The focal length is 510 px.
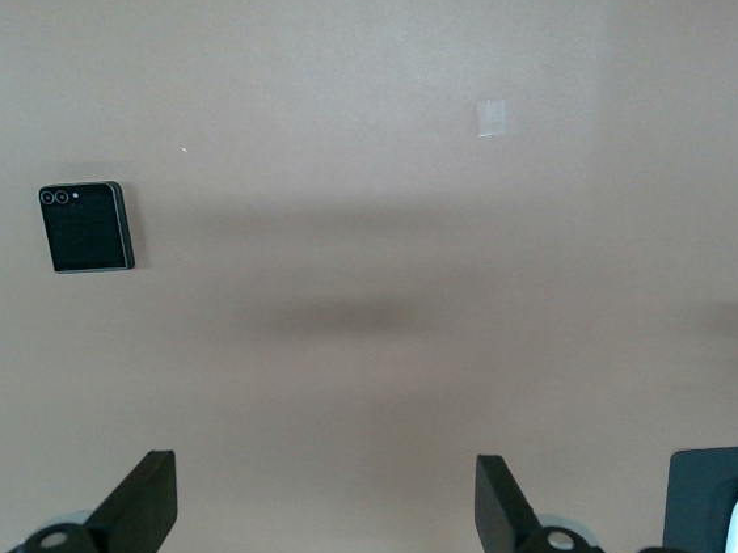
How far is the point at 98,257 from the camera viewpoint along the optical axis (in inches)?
18.61

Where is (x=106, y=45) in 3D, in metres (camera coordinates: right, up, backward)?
(-0.228, 0.201, -0.432)

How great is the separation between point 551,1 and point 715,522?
1.891 ft

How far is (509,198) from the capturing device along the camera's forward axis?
47.2 cm

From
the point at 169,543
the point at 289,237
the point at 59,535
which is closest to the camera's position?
the point at 59,535

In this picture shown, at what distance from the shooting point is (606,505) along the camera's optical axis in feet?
1.86

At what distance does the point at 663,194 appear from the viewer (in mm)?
472

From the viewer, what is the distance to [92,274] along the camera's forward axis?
1.606ft

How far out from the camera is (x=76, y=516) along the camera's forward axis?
0.56m

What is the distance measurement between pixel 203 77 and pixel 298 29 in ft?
0.30

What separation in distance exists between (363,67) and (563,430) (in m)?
0.42

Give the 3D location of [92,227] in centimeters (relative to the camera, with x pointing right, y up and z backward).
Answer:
(-25.7, 4.6, -46.5)

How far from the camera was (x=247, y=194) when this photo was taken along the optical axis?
470mm

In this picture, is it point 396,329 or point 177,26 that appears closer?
point 177,26

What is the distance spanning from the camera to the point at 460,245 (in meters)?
0.48

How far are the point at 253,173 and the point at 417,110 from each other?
0.520 ft

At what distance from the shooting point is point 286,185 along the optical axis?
0.47 metres

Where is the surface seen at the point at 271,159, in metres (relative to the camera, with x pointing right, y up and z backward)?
(-0.089, 0.107, -0.461)

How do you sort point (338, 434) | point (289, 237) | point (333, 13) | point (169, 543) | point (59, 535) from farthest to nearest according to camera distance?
point (169, 543) → point (338, 434) → point (289, 237) → point (333, 13) → point (59, 535)

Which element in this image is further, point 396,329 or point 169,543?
point 169,543

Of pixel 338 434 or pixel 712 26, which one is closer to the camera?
pixel 712 26

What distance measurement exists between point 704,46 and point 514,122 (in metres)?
0.17

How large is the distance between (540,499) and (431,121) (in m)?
0.42
